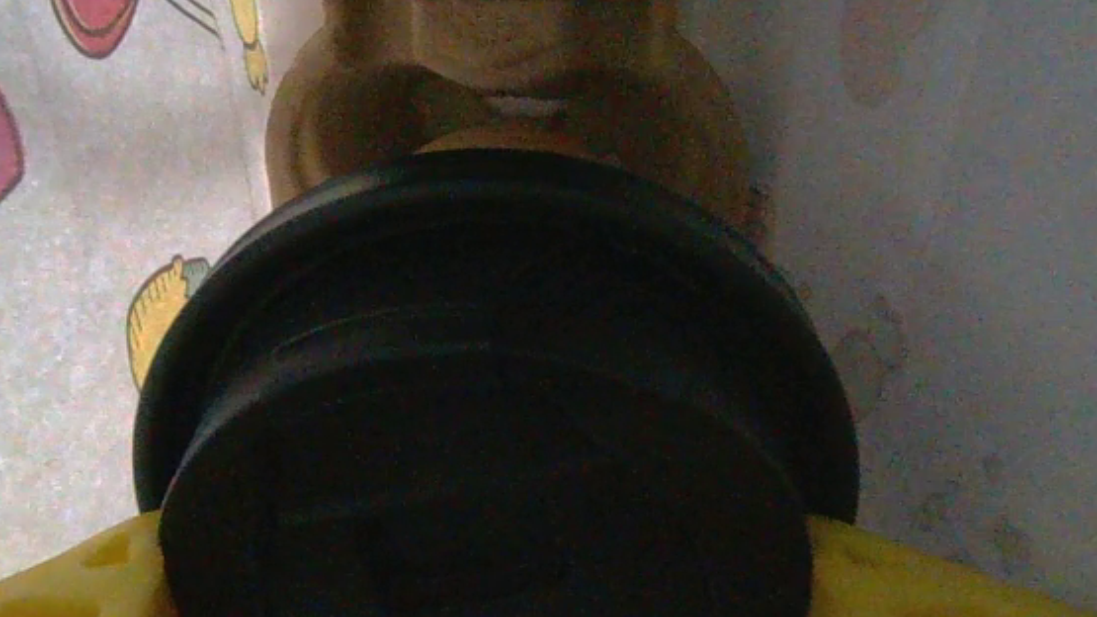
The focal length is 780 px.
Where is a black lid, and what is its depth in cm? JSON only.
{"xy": [495, 430], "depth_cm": 7.0}
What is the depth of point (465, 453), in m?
0.071
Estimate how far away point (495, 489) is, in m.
0.073
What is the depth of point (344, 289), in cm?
7.8
